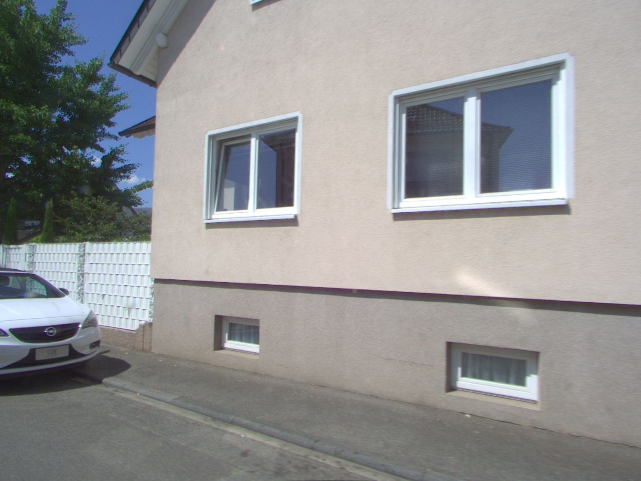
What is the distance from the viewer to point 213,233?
6.23 m

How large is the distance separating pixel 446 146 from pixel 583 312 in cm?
229

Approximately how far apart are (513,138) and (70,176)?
1311cm

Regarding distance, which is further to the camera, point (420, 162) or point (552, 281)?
point (420, 162)

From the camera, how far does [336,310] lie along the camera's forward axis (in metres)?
5.00

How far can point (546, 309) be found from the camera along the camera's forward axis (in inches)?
150

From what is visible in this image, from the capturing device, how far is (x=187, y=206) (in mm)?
6596

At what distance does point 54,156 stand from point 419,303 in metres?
16.3

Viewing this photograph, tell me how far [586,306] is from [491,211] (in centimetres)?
122

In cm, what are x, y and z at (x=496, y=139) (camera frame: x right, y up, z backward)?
(202, 111, -451)

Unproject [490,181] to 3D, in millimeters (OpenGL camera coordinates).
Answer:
(1929, 644, -4447)

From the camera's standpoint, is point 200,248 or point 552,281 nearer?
point 552,281

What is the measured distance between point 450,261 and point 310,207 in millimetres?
1976

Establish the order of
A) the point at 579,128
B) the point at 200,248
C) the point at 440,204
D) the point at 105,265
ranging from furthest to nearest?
the point at 105,265
the point at 200,248
the point at 440,204
the point at 579,128

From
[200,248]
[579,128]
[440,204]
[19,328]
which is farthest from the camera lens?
[200,248]

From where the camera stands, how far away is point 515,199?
4061mm

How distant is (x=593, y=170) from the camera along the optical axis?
12.0ft

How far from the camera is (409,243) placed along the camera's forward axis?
14.9 feet

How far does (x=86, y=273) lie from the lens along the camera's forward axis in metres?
8.43

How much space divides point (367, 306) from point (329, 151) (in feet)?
6.54

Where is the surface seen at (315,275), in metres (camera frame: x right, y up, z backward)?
(-0.07, -0.45, -5.19)

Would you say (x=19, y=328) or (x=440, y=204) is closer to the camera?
(x=440, y=204)

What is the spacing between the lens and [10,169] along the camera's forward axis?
14371 millimetres
